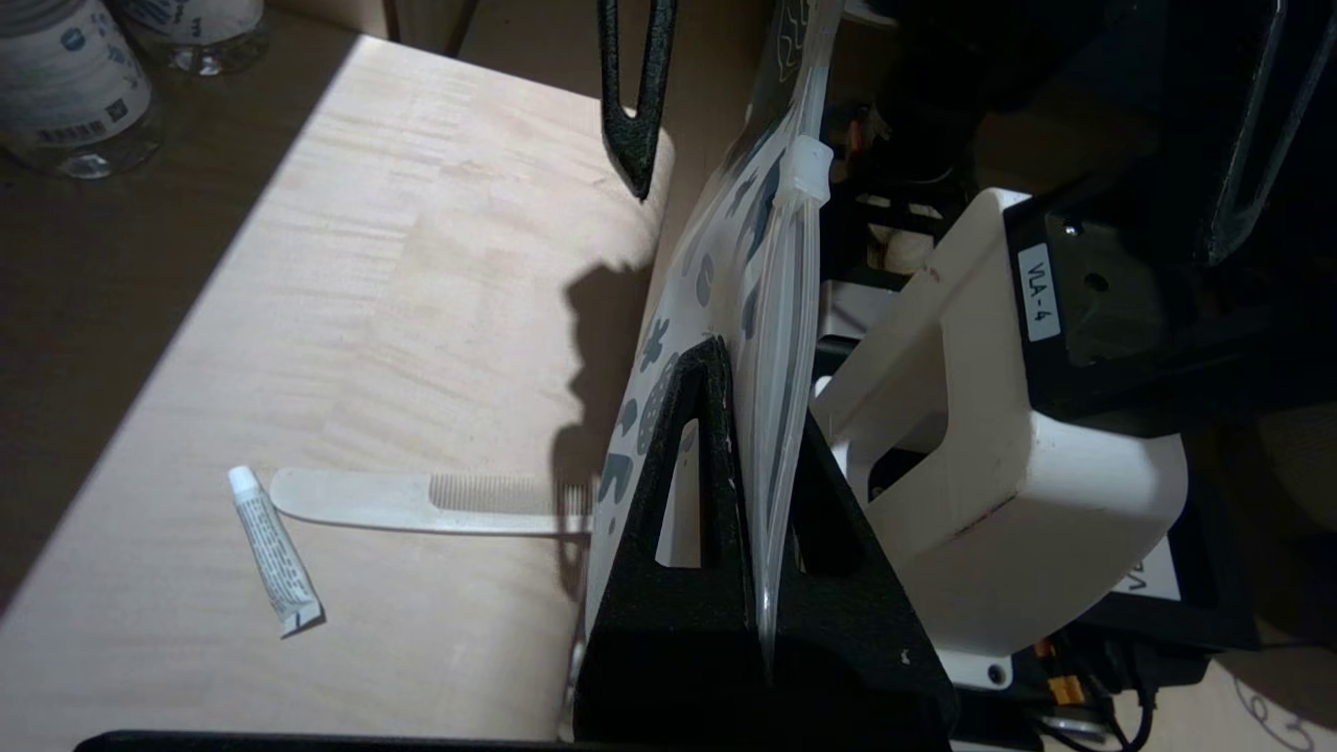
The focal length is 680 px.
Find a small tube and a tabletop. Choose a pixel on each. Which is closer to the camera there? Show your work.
Small tube: pixel (274, 553), depth ≈ 26.3 cm
Tabletop: pixel (344, 313), depth ≈ 32.7 cm
Depths: 26.3 < 32.7
Closer: small tube
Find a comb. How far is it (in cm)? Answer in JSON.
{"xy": [417, 504], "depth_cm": 29.0}
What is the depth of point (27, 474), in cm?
26.6
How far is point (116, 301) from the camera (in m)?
0.306
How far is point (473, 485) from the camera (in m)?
0.302
